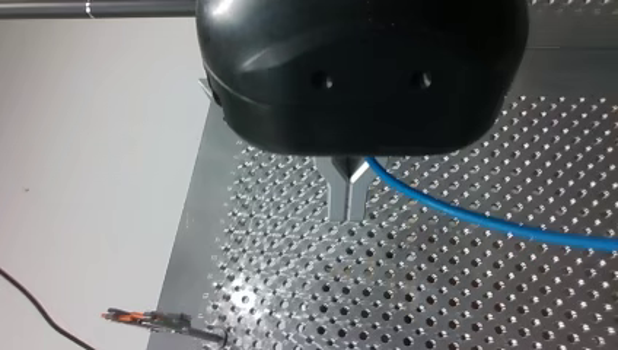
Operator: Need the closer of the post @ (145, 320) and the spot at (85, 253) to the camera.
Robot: The post @ (145, 320)
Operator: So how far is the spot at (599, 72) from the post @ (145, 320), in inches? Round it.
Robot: Approximately 20 in
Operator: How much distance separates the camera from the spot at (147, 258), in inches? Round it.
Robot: Approximately 20 in
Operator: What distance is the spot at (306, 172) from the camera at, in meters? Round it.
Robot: Approximately 0.49 m
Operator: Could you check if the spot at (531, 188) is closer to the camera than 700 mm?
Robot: Yes
